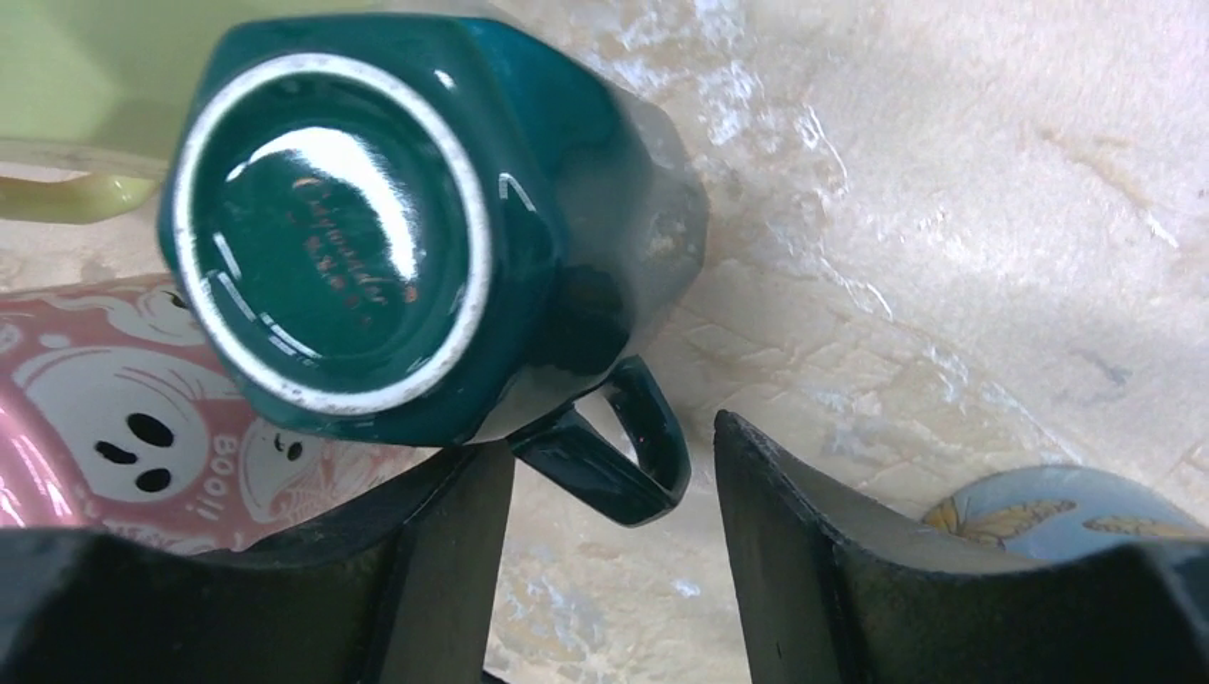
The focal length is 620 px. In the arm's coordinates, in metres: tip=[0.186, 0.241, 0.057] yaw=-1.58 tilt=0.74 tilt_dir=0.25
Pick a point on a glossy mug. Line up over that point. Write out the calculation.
Glossy mug: pixel (103, 60)
Going straight down, the gripper lands at: (608, 459)
Gap right in the image ≈ -0.087 m
Gap up in the image ≈ 0.083 m
Image right, in the arm's axes = (cos(yaw), sin(yaw)) = (cos(-1.58), sin(-1.58)) = (-0.009, -1.000)
Image up, in the arm's axes = (-sin(yaw), cos(yaw)) = (1.000, -0.009)
Move = gap right × image right + gap up × image up = -0.087 × (-0.009, -1.000) + 0.083 × (1.000, -0.009) = (0.084, 0.086) m
New position = tip + move = (0.186, 0.241) + (0.084, 0.086) = (0.270, 0.327) m
Length of the move = √(0.084² + 0.086²) = 0.120 m
Lined up already (within 0.02 m)? 0.120 ≥ 0.02, so no
